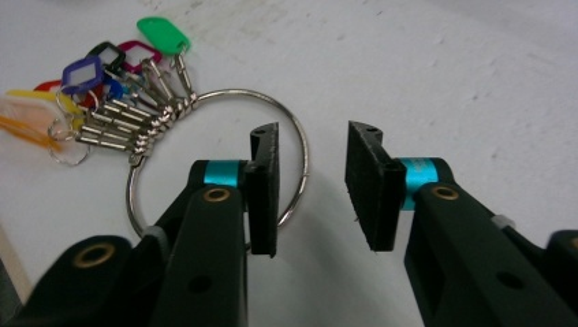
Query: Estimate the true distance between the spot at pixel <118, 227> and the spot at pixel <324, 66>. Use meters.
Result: 0.130 meters.
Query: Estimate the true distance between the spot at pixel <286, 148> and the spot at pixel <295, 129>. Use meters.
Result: 0.012 meters.
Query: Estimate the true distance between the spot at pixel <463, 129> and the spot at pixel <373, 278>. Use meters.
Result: 0.081 meters.
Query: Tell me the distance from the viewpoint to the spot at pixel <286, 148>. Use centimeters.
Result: 14.1 centimeters.
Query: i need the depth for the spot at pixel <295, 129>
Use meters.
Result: 0.146 meters.
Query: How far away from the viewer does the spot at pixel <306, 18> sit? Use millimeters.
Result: 189 millimeters.
